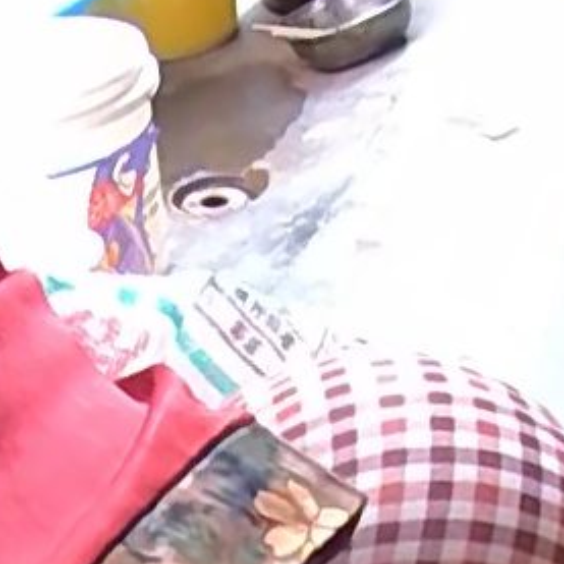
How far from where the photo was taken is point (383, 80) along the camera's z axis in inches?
61.97

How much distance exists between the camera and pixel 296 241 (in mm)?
1278

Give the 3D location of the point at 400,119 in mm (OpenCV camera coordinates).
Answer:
(145, -200, 1457)

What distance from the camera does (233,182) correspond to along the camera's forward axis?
1494mm

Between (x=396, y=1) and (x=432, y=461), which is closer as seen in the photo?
(x=432, y=461)

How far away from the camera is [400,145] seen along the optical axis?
140.9 cm

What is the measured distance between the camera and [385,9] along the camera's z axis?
65.21 inches

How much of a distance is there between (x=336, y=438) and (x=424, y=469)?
0.02 meters

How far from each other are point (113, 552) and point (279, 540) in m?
0.03

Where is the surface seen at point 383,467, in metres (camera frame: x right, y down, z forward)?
(0.022, 0.041, 0.266)

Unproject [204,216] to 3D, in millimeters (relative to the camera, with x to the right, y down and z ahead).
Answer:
(-95, -80, 1453)

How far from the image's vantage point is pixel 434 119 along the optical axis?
4.586 feet

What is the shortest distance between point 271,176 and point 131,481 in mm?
1277

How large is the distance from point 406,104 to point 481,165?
0.650ft

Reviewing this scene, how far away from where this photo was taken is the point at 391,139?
1425 mm

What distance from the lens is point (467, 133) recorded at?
134.9 centimetres

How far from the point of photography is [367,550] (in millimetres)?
260

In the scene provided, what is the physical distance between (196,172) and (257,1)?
1.920 feet

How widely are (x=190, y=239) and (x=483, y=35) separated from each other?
1.559 feet
